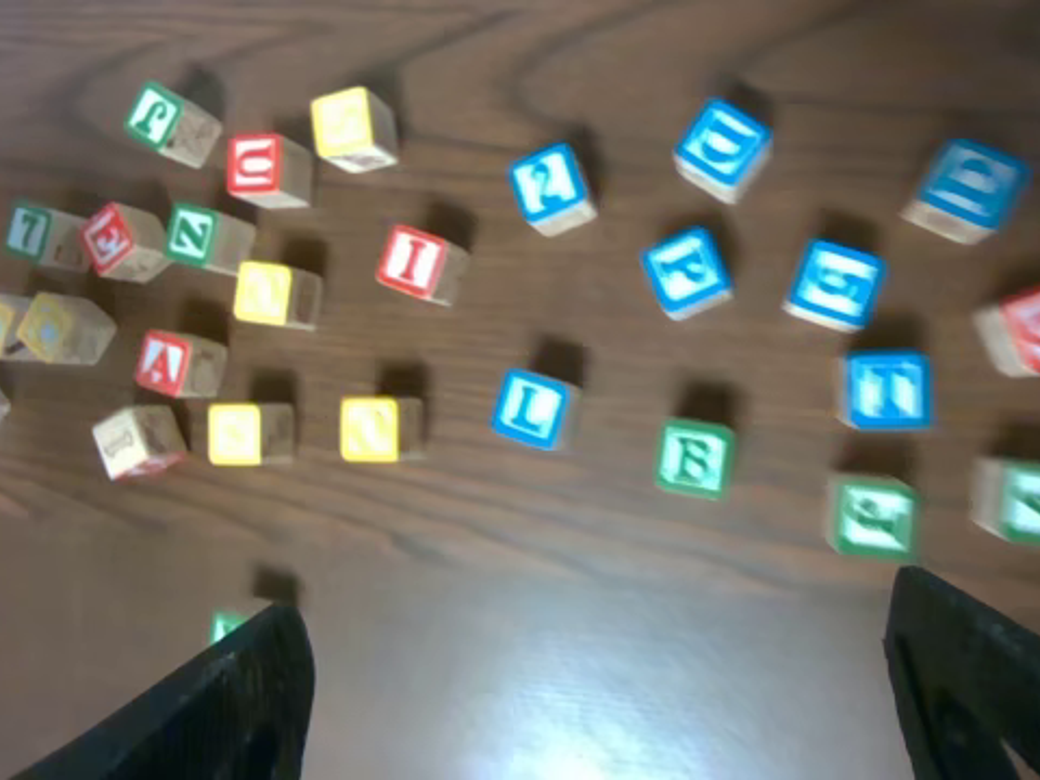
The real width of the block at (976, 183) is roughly 3.5 cm.
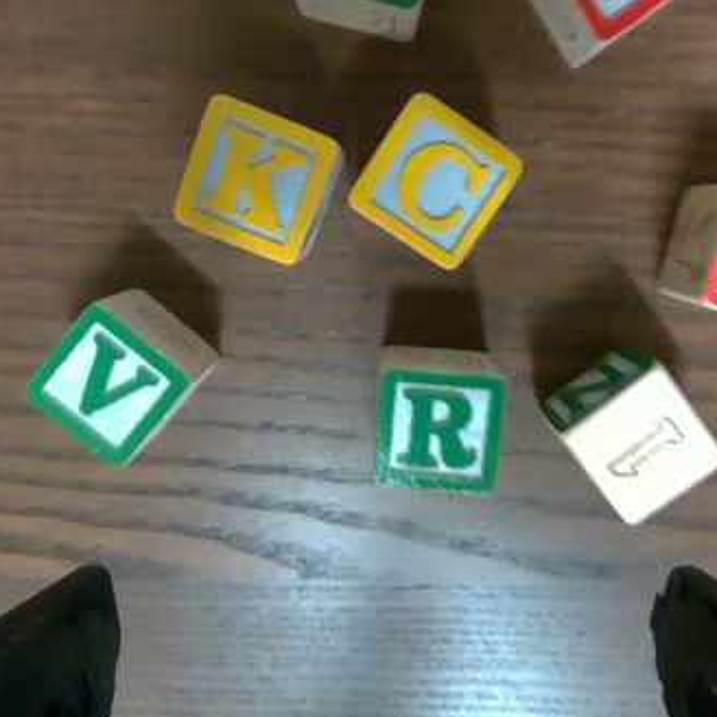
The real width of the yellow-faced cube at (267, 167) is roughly 3.2 cm.
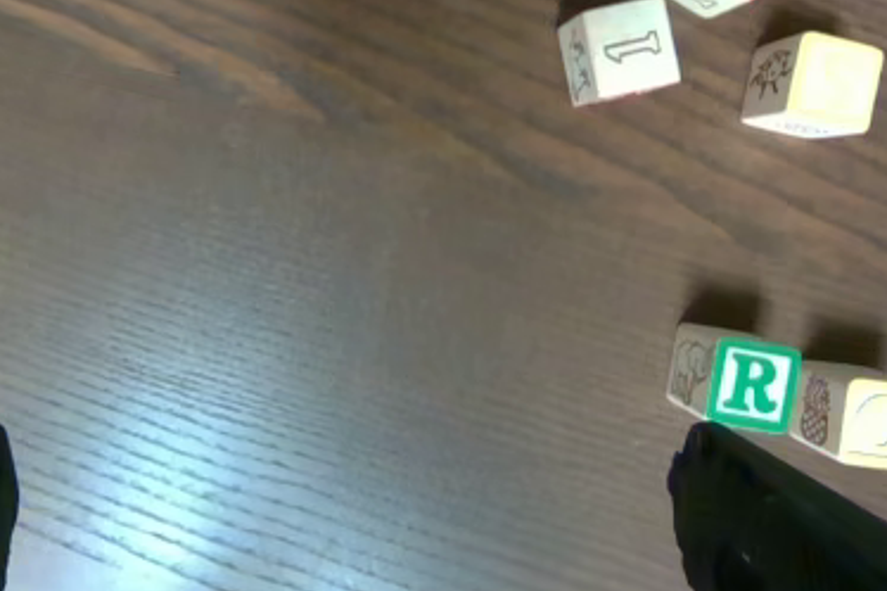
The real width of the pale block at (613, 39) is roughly 3.6 cm.
